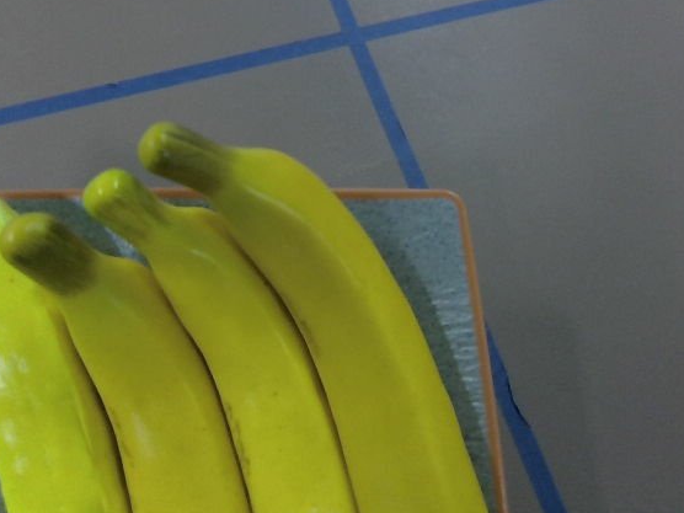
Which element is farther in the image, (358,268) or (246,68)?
(246,68)

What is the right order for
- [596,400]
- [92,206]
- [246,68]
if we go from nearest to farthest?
[92,206], [596,400], [246,68]

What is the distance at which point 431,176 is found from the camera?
0.30 meters

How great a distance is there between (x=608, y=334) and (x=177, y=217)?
0.22 metres

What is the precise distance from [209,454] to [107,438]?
0.03 meters

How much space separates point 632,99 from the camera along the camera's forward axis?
328 mm

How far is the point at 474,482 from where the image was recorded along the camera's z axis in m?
0.17

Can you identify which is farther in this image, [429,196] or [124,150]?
[124,150]

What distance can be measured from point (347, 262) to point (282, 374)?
0.04 meters

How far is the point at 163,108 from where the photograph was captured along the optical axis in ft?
0.99

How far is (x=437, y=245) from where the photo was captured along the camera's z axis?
0.22 metres

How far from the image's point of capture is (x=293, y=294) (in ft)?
0.55

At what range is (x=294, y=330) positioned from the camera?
171 millimetres

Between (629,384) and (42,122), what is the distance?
0.32m

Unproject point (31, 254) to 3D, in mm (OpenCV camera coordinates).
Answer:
(-83, -1, 155)

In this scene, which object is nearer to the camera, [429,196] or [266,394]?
[266,394]

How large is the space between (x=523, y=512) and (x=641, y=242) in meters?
0.15

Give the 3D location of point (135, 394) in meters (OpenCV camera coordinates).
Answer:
(-0.059, 0.039, 0.165)

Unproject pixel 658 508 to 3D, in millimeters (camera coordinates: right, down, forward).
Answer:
(143, 114, 255)

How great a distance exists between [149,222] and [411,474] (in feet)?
0.34

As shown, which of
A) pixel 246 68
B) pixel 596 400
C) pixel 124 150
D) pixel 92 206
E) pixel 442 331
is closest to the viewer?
pixel 92 206

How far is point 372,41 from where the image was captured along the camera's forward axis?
0.33m

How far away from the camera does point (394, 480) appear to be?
0.16 metres
